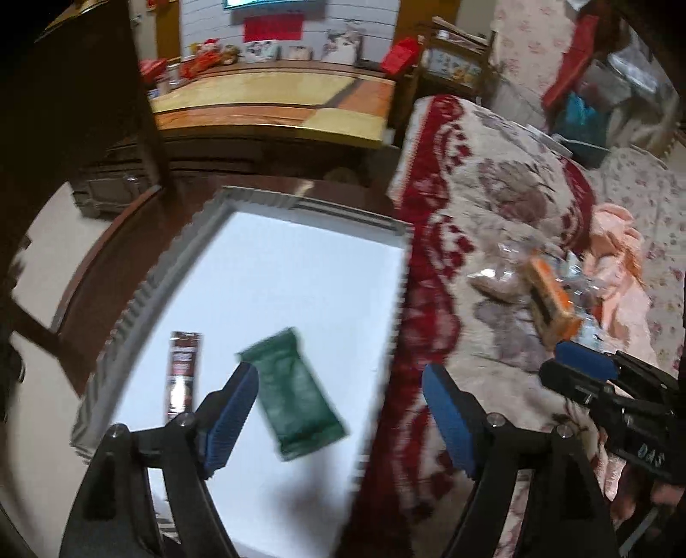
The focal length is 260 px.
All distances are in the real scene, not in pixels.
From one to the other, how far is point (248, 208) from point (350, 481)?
303 millimetres

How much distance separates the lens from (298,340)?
0.712ft

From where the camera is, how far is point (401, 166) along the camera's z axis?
1.523ft

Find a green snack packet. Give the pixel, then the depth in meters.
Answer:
(296, 395), 0.185 meters

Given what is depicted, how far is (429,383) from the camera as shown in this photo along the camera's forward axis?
105 millimetres

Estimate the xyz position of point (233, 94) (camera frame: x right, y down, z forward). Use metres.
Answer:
(-0.330, -0.625, 0.590)

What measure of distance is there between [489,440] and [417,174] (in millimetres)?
455

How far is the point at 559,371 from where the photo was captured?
0.105m

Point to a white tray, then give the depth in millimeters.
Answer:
(275, 266), 260 millimeters

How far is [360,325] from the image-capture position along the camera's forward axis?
0.232m

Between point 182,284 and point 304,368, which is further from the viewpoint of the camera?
point 182,284

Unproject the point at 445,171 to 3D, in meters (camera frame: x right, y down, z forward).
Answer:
(0.193, -0.227, 0.416)

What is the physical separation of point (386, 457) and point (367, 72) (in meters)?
1.755

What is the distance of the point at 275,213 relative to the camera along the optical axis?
29.1 centimetres

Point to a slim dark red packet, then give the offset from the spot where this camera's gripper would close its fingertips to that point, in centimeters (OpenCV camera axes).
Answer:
[185,374], offset (-12.7, 3.0, 5.3)

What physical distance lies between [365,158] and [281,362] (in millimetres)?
457

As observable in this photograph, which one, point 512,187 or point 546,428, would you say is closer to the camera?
point 546,428

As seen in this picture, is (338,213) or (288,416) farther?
(338,213)

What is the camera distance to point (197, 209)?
31.2cm

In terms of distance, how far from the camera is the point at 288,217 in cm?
29.3

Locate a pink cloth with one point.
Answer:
(618, 241)

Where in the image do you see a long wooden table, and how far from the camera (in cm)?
(275, 99), 54.8 cm
